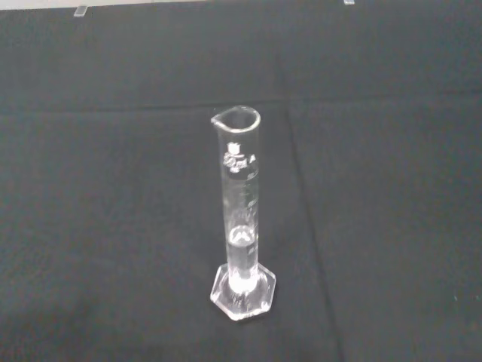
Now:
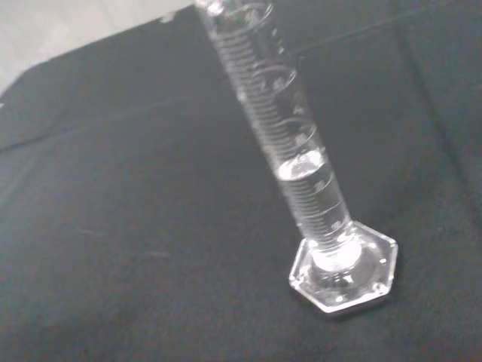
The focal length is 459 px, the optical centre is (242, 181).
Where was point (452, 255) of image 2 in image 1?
[304, 289]
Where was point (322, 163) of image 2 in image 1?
[253, 237]
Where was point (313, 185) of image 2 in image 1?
[248, 250]
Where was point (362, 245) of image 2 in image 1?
[258, 277]
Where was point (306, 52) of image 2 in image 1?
[216, 104]
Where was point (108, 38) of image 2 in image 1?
[10, 13]
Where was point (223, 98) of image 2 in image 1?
[146, 128]
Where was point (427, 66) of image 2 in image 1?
[301, 148]
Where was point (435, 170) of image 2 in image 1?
[300, 230]
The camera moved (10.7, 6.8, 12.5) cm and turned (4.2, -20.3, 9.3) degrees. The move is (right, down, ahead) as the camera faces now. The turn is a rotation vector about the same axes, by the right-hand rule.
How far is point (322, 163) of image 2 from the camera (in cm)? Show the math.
Same point in image 1: (253, 237)
Lens distortion: small
Without the rotation = (253, 237) rotated by (-4.2, 20.3, -9.3) degrees = (438, 261)
Disparity in x = 438 − 322 = 116 px
Pixels from centre = 438 − 242 = 196 px
Depth = (focal length × move right − pixels from centre × move ahead) / disparity = (459 × 10.7 − 196 × 12.5) / 116 = (4911.3 − 2450) / 116 = 2461.3 / 116 = 21.2 cm
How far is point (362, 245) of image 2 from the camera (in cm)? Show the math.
Same point in image 1: (258, 277)
Lens distortion: small
Without the rotation = (258, 277) rotated by (-4.2, 20.3, -9.3) degrees = (452, 305)
Disparity in x = 452 − 362 = 90 px
Pixels from centre = 452 − 242 = 210 px
Depth = (focal length × move right − pixels from centre × move ahead) / disparity = (459 × 10.7 − 210 × 12.5) / 90 = (4911.3 − 2625) / 90 = 2286.3 / 90 = 25.4 cm
